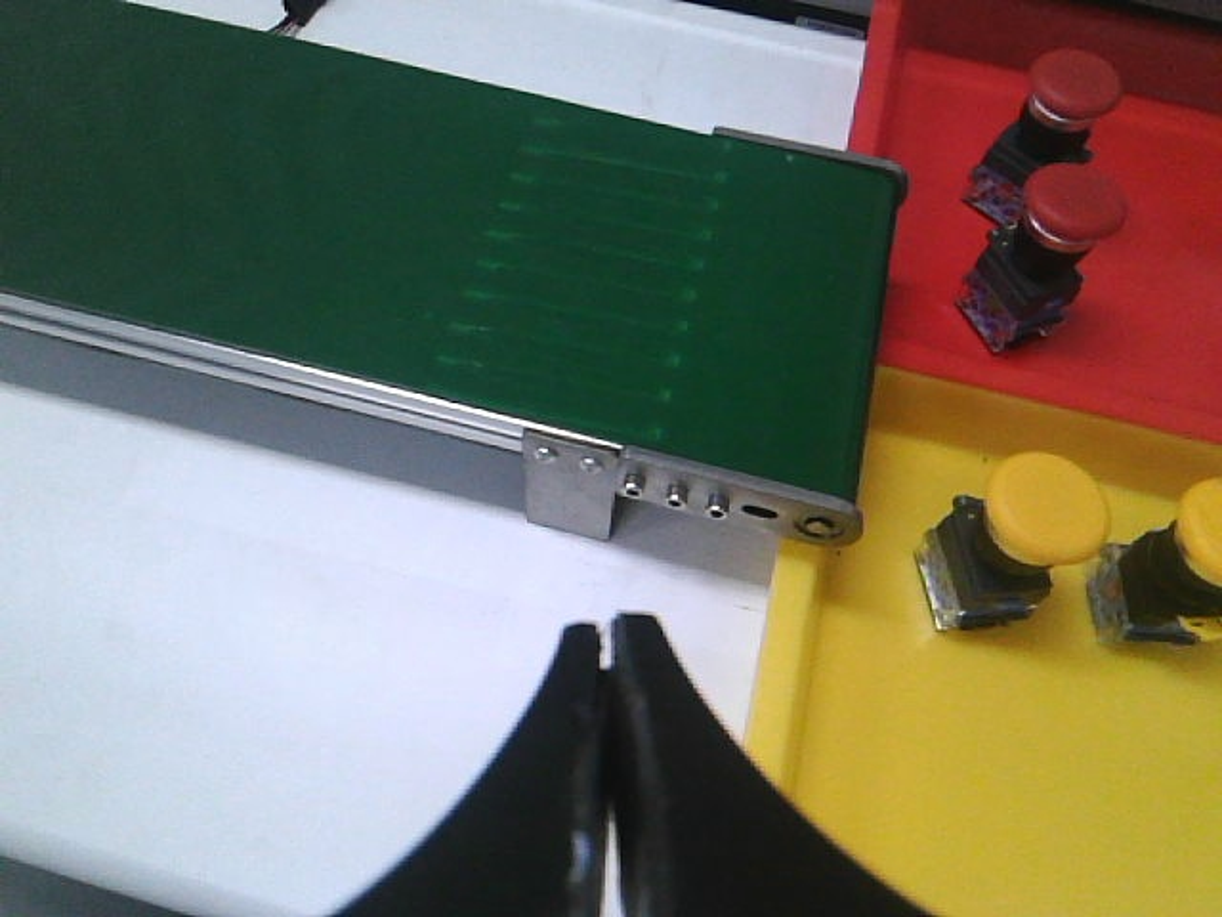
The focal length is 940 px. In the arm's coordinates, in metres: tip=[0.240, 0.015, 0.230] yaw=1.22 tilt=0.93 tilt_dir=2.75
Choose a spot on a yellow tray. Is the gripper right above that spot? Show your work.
Yellow tray: pixel (1024, 768)
Spot straight below the gripper: (588, 906)
Gap right in the picture ≈ 0.149 m
Gap up in the picture ≈ 0.042 m
Picture right, in the arm's axes = (cos(yaw), sin(yaw)) = (cos(1.22), sin(1.22)) = (0.344, 0.939)
Picture up, in the arm's axes = (-sin(yaw), cos(yaw)) = (-0.939, 0.344)
Move = gap right × picture right + gap up × picture up = 0.149 × (0.344, 0.939) + 0.042 × (-0.939, 0.344) = (0.012, 0.154) m
Goal = tip + move = (0.240, 0.015) + (0.012, 0.154) = (0.252, 0.169) m
Distance to move = √(0.012² + 0.154²) = 0.154 m
Lined up (within 0.02 m)? 0.154 ≥ 0.02, so no
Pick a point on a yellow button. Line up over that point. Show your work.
Yellow button: pixel (1045, 507)
Spot straight below the gripper: (588, 906)
Gap right in the picture ≈ 0.139 m
Gap up in the picture ≈ 0.102 m
Picture right, in the arm's axes = (cos(yaw), sin(yaw)) = (cos(1.22), sin(1.22)) = (0.344, 0.939)
Picture up, in the arm's axes = (-sin(yaw), cos(yaw)) = (-0.939, 0.344)
Move = gap right × picture right + gap up × picture up = 0.139 × (0.344, 0.939) + 0.102 × (-0.939, 0.344) = (-0.048, 0.166) m
Goal = tip + move = (0.240, 0.015) + (-0.048, 0.166) = (0.192, 0.181) m
Distance to move = √((-0.048)² + 0.166²) = 0.173 m
Lined up to begin with (within 0.02 m)? 0.173 ≥ 0.02, so no
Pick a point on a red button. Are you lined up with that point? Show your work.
Red button: pixel (1075, 85)
Spot straight below the gripper: (588, 906)
Gap right in the picture ≈ 0.198 m
Gap up in the picture ≈ 0.296 m
Picture right, in the arm's axes = (cos(yaw), sin(yaw)) = (cos(1.22), sin(1.22)) = (0.344, 0.939)
Picture up, in the arm's axes = (-sin(yaw), cos(yaw)) = (-0.939, 0.344)
Move = gap right × picture right + gap up × picture up = 0.198 × (0.344, 0.939) + 0.296 × (-0.939, 0.344) = (-0.210, 0.288) m
Goal = tip + move = (0.240, 0.015) + (-0.210, 0.288) = (0.030, 0.303) m
Distance to move = √((-0.210)² + 0.288²) = 0.356 m
Lined up (within 0.02 m)? 0.356 ≥ 0.02, so no
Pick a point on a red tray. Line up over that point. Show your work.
Red tray: pixel (1135, 354)
Spot straight below the gripper: (588, 906)
Gap right in the picture ≈ 0.238 m
Gap up in the picture ≈ 0.216 m
Picture right, in the arm's axes = (cos(yaw), sin(yaw)) = (cos(1.22), sin(1.22)) = (0.344, 0.939)
Picture up, in the arm's axes = (-sin(yaw), cos(yaw)) = (-0.939, 0.344)
Move = gap right × picture right + gap up × picture up = 0.238 × (0.344, 0.939) + 0.216 × (-0.939, 0.344) = (-0.121, 0.298) m
Goal = tip + move = (0.240, 0.015) + (-0.121, 0.298) = (0.119, 0.313) m
Distance to move = √((-0.121)² + 0.298²) = 0.322 m
Lined up to begin with (within 0.02 m)? 0.322 ≥ 0.02, so no
